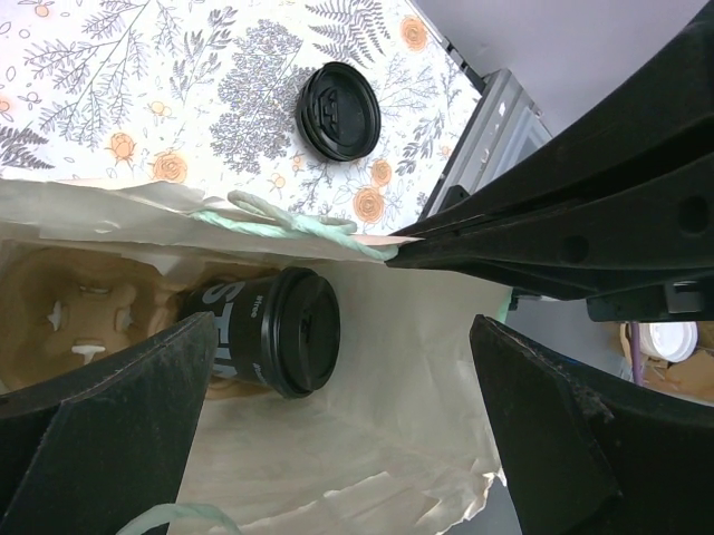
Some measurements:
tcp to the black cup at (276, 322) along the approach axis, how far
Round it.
0.06 m from the fingertips.

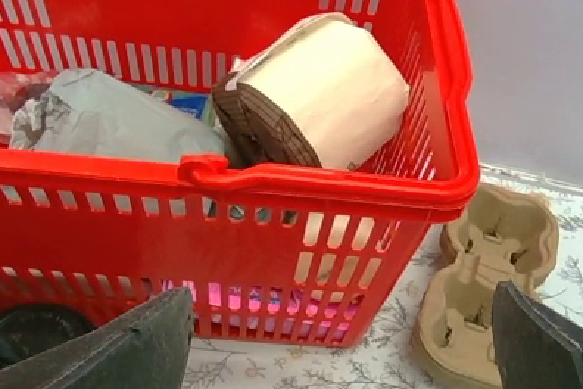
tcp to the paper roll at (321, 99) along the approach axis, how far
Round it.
0.25 m from the fingertips.

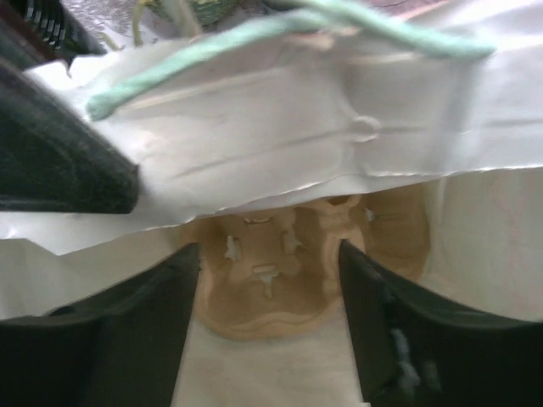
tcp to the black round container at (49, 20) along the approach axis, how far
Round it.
0.19 m from the fingertips.

